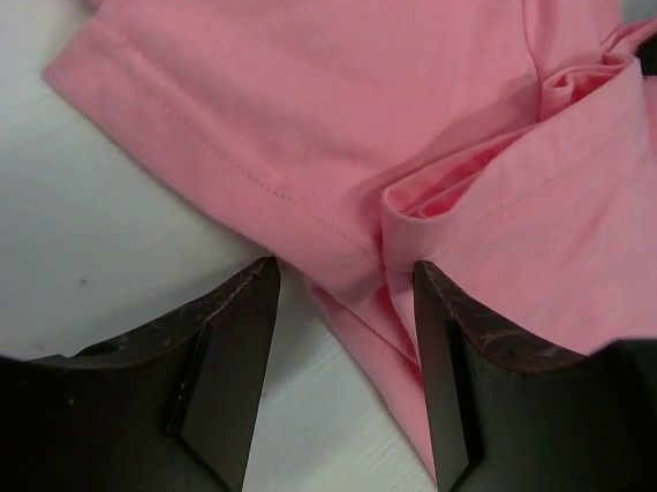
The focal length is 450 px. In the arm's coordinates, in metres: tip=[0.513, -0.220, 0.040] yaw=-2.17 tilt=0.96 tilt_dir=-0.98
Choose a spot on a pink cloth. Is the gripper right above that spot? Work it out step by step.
Pink cloth: at (346, 89)
Going straight down, the gripper lands at: (342, 270)
Error right in the image ≈ 0.000 m
Error up in the image ≈ 0.060 m
Image right, in the arm's axes = (cos(yaw), sin(yaw)) = (cos(-2.17), sin(-2.17)) = (-0.564, -0.826)
Image up, in the arm's axes = (-sin(yaw), cos(yaw)) = (0.826, -0.564)
Move = error right · image right + error up · image up = 0.000 · (-0.564, -0.826) + 0.060 · (0.826, -0.564) = (0.050, -0.034) m
New position = tip + move = (0.513, -0.220) + (0.050, -0.034) = (0.563, -0.254) m
Length of the move = √(0.050² + (-0.034)²) = 0.060 m
Lined up (within 0.02 m)? 0.060 ≥ 0.02, so no
